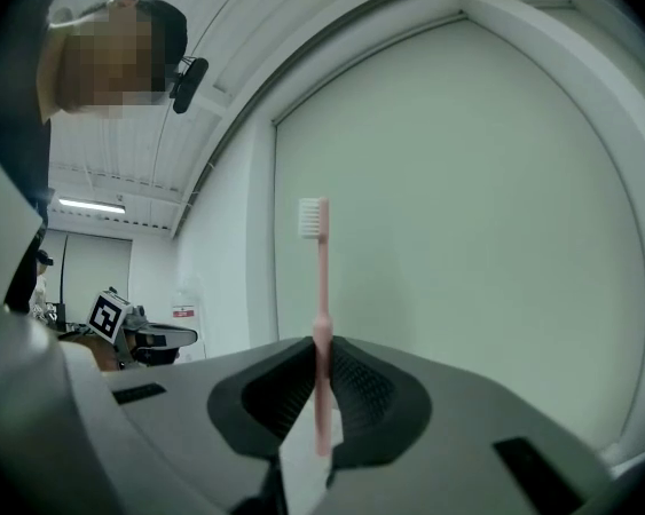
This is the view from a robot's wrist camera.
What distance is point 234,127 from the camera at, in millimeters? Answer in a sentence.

The camera sees point 234,127 at a depth of 1365 millimeters.

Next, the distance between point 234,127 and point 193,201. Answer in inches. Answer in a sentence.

Point 193,201 lies at a distance from point 234,127 of about 64.0 inches.

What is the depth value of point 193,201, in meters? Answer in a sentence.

Point 193,201 sits 2.353 meters from the camera.

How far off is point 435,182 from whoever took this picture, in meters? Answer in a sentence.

Looking through the camera, point 435,182 is about 0.450 meters away.

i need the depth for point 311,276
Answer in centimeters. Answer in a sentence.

Point 311,276 appears at a camera distance of 74.4 centimeters.

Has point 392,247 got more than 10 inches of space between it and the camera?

yes

